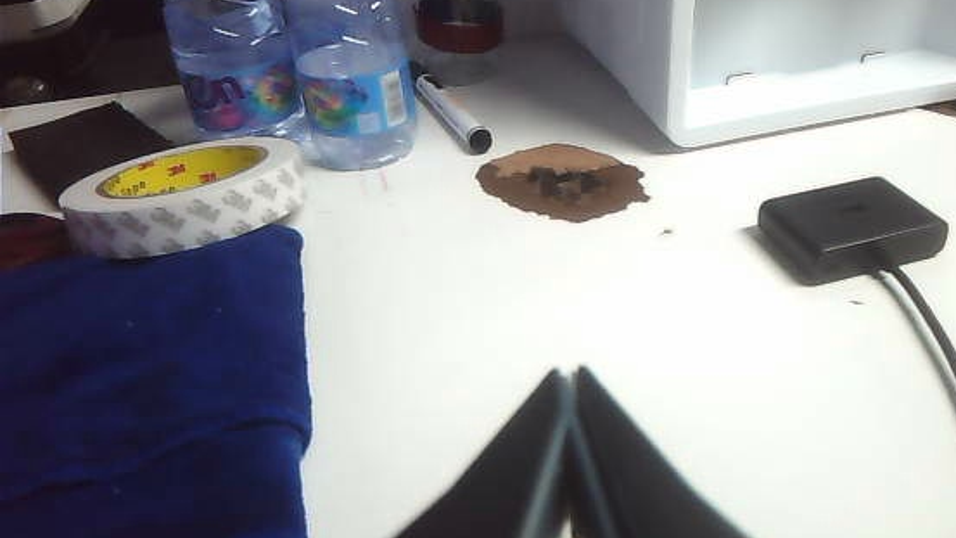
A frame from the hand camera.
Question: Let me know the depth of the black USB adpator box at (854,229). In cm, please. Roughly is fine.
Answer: ~37 cm

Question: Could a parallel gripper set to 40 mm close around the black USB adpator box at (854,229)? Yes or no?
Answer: No

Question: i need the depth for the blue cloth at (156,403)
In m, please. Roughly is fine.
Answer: ~0.29 m

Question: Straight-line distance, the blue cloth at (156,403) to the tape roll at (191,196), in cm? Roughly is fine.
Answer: ~12 cm

